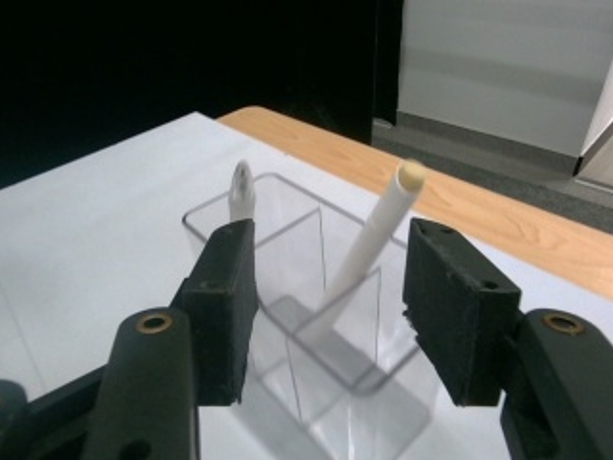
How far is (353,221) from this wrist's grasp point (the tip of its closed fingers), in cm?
9.4

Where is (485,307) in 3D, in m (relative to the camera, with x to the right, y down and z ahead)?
(0.030, 0.013, 0.072)

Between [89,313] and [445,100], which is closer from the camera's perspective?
[89,313]

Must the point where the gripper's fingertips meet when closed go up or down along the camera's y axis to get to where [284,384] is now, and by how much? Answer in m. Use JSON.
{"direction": "down", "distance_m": 0.071}

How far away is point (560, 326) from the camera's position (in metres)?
0.067

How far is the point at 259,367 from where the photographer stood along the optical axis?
0.230 meters

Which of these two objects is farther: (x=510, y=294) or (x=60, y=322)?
(x=60, y=322)

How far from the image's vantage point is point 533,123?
1534mm

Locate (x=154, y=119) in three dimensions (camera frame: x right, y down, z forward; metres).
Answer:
(-0.388, -0.280, 1.045)

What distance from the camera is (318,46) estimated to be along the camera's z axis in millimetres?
1360

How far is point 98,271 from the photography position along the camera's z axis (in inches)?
13.39

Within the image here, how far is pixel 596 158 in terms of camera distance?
160.0 centimetres

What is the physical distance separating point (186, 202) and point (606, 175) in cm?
162.5

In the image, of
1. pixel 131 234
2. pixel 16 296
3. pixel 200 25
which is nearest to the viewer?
pixel 16 296

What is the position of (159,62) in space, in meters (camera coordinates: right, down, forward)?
(-0.359, -0.410, 1.002)

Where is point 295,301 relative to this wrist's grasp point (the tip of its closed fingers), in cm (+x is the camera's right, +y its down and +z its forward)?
(-1.2, 3.6, 13.2)

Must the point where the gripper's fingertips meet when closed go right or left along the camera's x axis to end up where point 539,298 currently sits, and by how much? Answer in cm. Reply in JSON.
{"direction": "right", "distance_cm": 14.9}

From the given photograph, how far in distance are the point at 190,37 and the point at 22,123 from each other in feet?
1.481

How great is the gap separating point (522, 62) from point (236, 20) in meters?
0.993

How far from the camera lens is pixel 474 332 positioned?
0.074 meters

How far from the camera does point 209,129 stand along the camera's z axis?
0.541 meters

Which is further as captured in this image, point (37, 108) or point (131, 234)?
point (37, 108)

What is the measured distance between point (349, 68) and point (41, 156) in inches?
35.67

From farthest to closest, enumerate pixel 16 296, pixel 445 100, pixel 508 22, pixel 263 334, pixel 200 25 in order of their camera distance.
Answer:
1. pixel 445 100
2. pixel 508 22
3. pixel 200 25
4. pixel 16 296
5. pixel 263 334

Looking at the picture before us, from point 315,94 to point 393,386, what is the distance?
1.440m

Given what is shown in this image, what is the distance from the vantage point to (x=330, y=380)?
154mm
